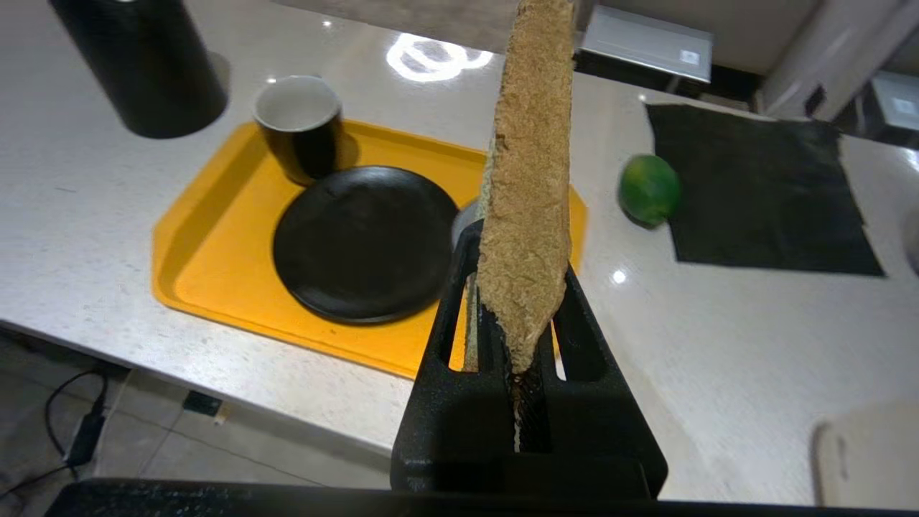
quick check: the bread or the mug at <298, 105> closer to cam?
A) the bread
B) the mug
Answer: A) the bread
width check, the mug at <298, 105> vs 0.057 m: is it wider
A) Yes
B) No
Answer: A) Yes
